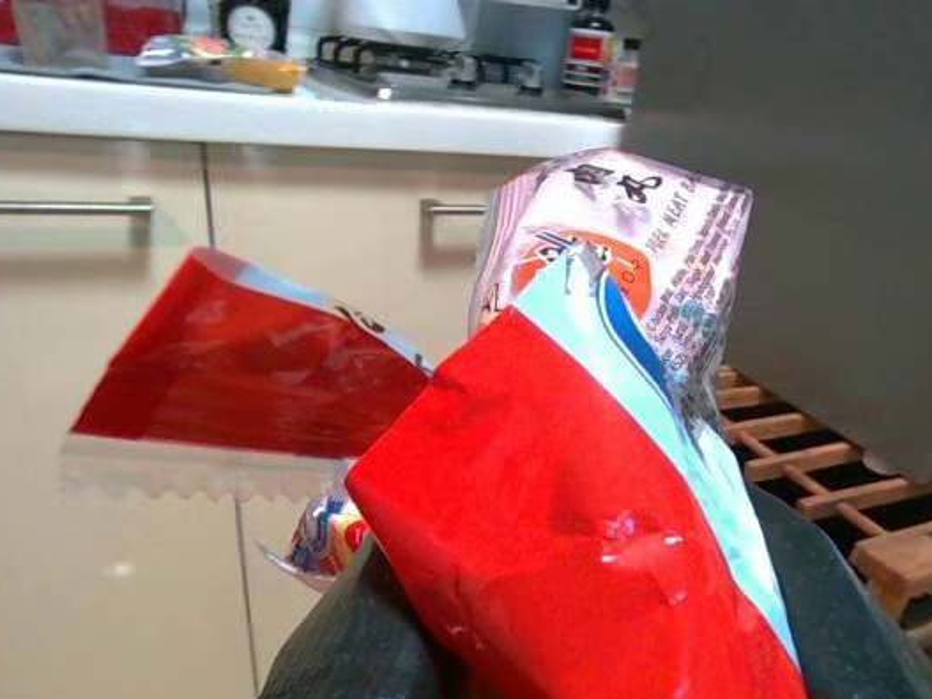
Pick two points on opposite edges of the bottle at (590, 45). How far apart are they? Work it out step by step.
True size ≈ 5.7 cm
Edges: (569, 42), (610, 49)
Size in the image = √((610 − 569)² + (49 − 42)²) = 42 px
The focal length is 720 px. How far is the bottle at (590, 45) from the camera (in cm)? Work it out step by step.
Depth = focal length × true size / size in the image = 720 × 5.7 / 42 = 97.7 cm
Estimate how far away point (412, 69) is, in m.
0.882
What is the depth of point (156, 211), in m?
0.586
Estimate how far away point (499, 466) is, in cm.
6.1
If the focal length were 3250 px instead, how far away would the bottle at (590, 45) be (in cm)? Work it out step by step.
Depth = focal length × true size / size in the image = 3250 × 5.7 / 42 = 441.1 cm
